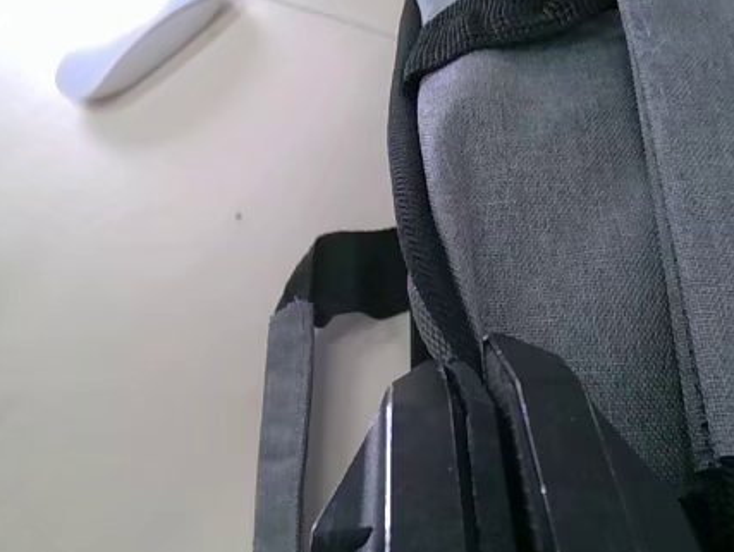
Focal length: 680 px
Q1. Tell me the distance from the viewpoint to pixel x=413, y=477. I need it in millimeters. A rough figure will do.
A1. 64 mm

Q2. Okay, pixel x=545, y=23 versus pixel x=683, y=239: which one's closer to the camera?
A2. pixel x=683, y=239

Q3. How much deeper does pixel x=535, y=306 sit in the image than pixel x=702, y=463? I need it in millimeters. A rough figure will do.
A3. 26 mm

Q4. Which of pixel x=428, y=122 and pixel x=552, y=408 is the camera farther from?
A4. pixel x=428, y=122

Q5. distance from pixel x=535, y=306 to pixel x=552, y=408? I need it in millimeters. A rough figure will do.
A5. 39 mm

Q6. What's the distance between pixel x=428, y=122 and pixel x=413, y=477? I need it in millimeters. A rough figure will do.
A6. 84 mm

